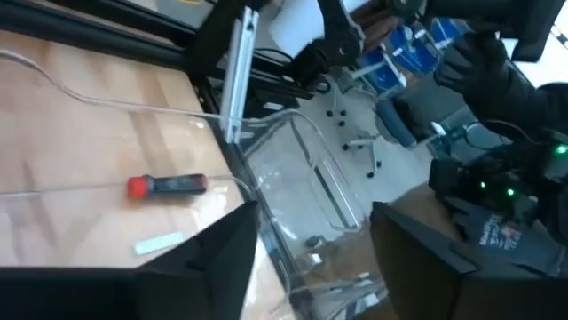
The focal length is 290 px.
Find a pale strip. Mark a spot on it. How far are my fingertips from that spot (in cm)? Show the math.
Where the fingertips would meet: pixel (313, 213), depth ≈ 11.0 cm
Pale strip: pixel (161, 242), depth ≈ 23.2 cm
Forward = object depth - fingertip depth = 23.2 - 11.0 = 12.2 cm
Right of the fingertips ≈ -11.2 cm
Down from the fingertips ≈ 4.5 cm
Distance = sqrt(forward^2 + right^2 + down^2) = sqrt(12.2^2 + (-11.2)^2 + 4.5^2) = 17.2 cm
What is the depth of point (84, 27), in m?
0.269
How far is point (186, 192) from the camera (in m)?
0.257
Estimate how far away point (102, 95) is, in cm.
26.6
